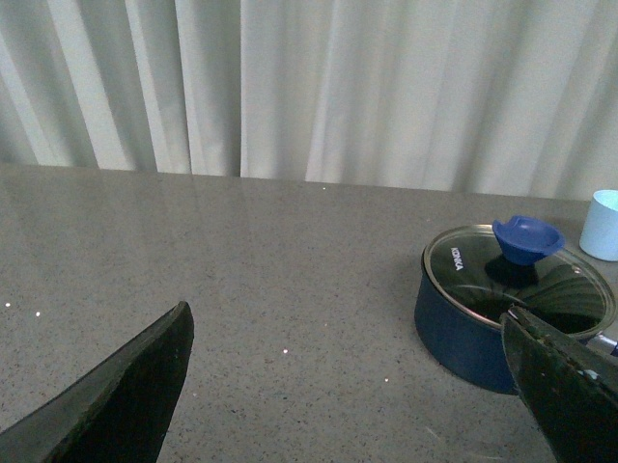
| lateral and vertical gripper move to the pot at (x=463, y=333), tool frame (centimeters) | right: 13.0 / down: 17.5 |
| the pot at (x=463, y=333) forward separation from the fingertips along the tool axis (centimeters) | 17.5 |
